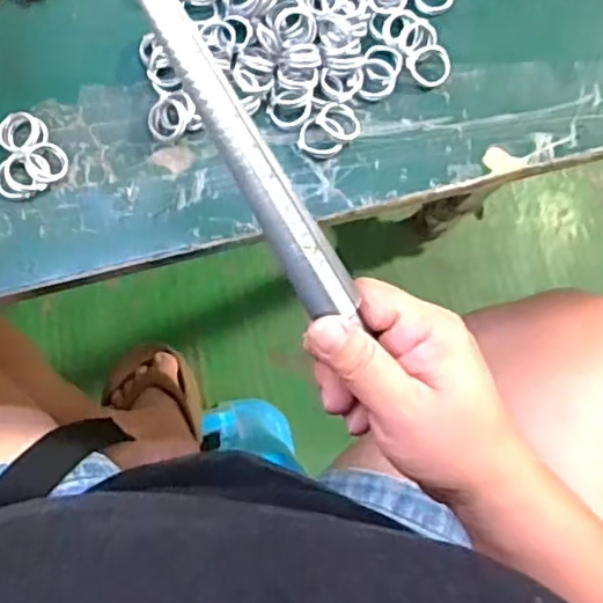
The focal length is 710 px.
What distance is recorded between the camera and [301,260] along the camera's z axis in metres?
0.30

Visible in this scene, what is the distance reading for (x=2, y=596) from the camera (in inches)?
7.86

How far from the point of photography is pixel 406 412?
0.31m

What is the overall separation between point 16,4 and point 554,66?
0.973 feet

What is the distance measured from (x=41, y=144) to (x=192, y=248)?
94 mm

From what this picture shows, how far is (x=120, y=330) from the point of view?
3.437 ft

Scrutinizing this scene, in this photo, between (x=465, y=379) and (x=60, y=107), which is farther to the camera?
(x=60, y=107)

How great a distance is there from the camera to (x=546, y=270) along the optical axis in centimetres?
115.1

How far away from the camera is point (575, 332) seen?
55.3 cm

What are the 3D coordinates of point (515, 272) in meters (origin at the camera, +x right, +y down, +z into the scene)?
(0.316, -0.052, 1.147)

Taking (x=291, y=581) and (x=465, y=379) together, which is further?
(x=465, y=379)

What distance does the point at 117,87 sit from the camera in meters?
0.36

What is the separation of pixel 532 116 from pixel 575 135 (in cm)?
2.4

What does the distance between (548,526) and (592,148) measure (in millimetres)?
190

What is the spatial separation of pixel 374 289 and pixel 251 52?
0.14m

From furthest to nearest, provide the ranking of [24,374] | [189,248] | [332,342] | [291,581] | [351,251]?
[351,251], [24,374], [189,248], [332,342], [291,581]

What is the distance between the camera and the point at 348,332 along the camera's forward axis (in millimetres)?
314

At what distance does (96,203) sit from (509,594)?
9.27 inches

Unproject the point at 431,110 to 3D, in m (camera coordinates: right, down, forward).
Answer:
(0.067, -0.102, 0.380)

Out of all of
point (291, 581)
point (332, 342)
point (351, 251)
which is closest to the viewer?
point (291, 581)

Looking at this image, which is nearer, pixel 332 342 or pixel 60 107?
pixel 332 342

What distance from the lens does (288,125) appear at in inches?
14.32

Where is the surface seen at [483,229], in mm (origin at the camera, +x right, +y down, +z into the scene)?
(274, -119, 1154)
